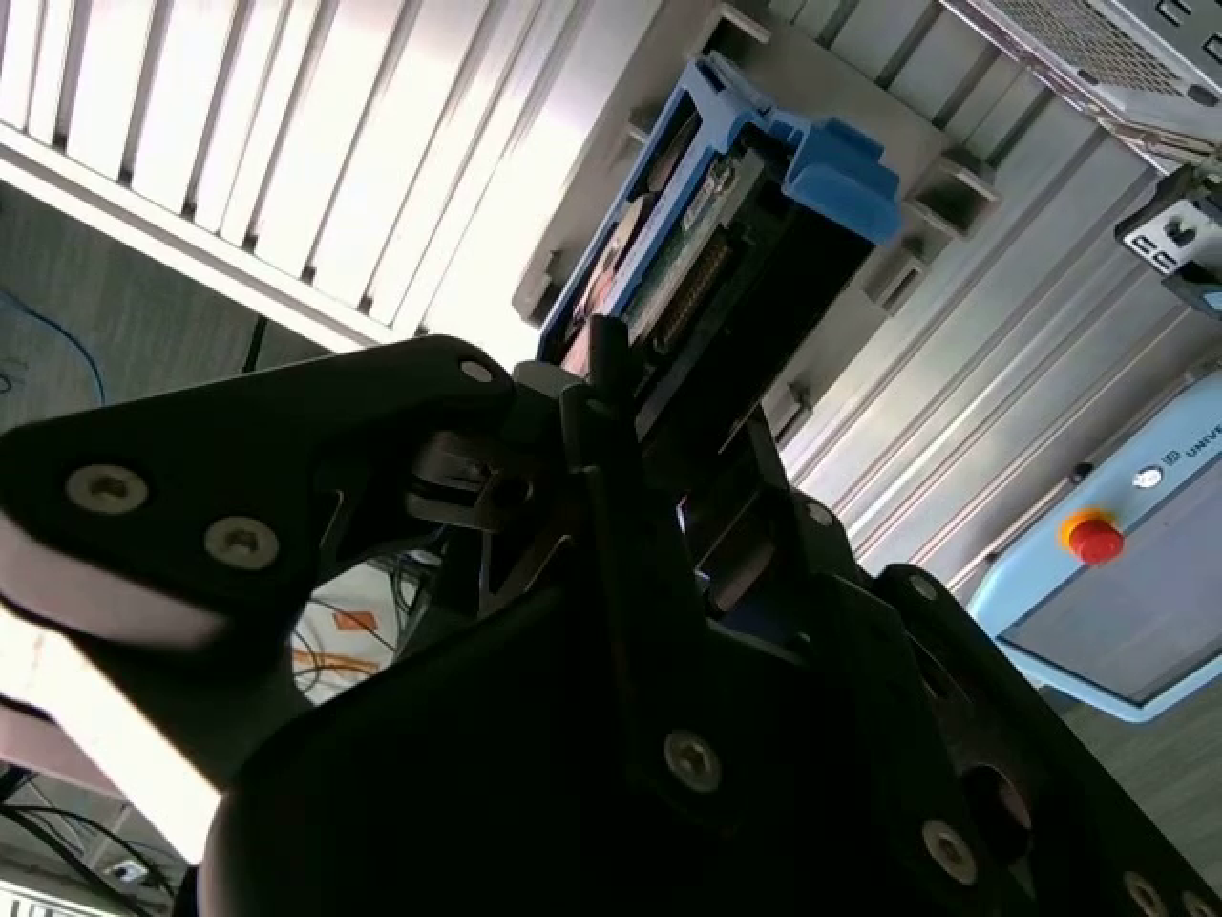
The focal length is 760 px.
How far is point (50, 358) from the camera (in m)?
1.47
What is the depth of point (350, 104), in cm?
42.9
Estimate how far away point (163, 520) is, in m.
0.07
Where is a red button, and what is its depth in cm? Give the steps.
Location: (1096, 543)
Endpoints: (1079, 525), (1113, 559)
Size in pixels = sqrt((1113 - 1079)**2 + (559 - 525)**2) = 48 px
True size ~ 2.9 cm
Distance from the camera = focal length * true size / size in pixels = 760 * 2.9 / 48 = 45.9 cm
